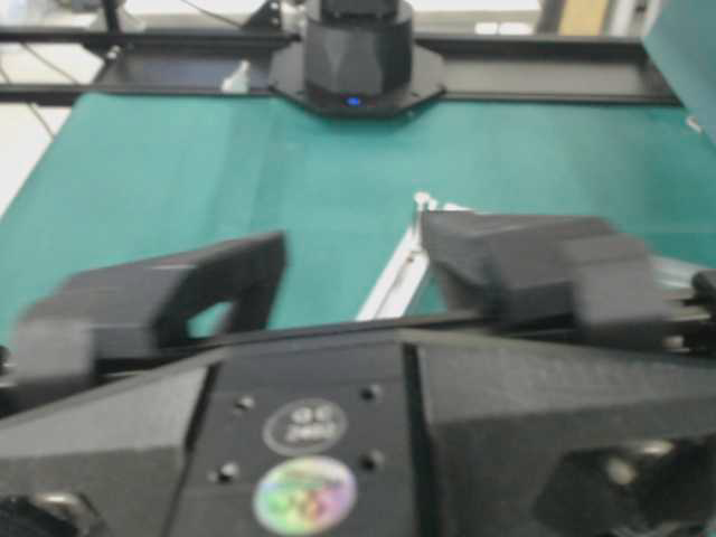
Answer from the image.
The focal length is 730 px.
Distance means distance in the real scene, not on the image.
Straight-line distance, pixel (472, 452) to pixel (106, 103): 664 mm.
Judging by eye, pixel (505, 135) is 652 mm from the camera.
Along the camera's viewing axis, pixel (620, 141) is 651 mm out.
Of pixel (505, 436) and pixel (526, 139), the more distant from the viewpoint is pixel (526, 139).
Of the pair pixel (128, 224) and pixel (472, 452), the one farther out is pixel (128, 224).
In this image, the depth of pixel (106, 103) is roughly 677 mm.
